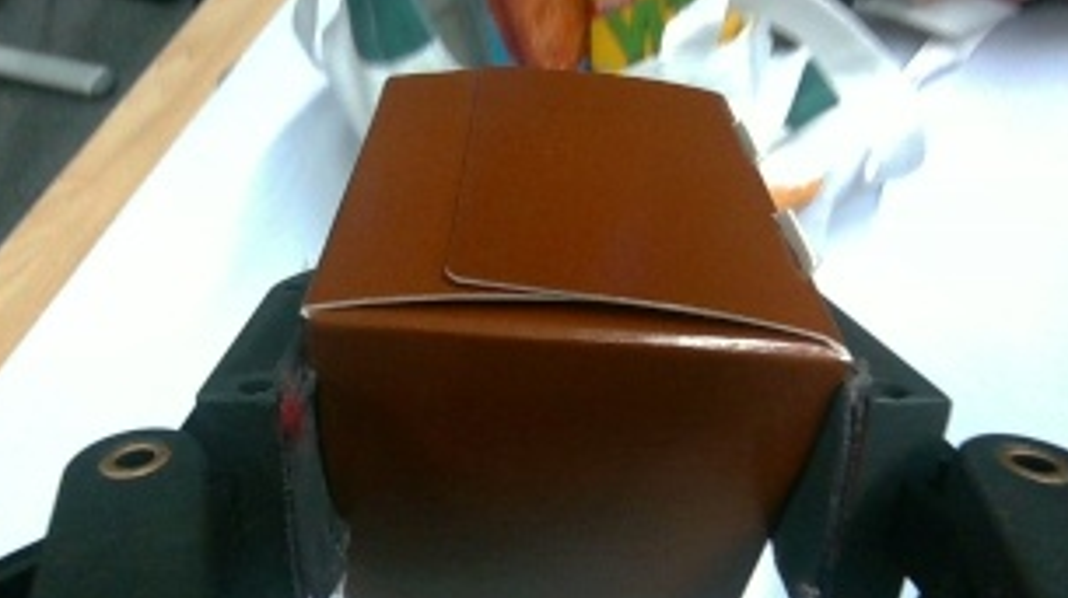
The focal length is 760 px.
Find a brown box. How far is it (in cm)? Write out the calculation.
Position in the image: (583, 361)
Opposite edges: (320, 393), (831, 393)
Apparent span = 831 - 320 = 511 px
Physical span: about 5.2 cm
Depth = focal length * physical span / apparent span = 760 * 5.2 / 511 = 7.7 cm
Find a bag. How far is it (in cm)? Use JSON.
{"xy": [390, 8], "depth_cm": 28.1}
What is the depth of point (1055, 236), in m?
0.33
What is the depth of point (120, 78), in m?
1.53
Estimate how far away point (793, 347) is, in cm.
7.4
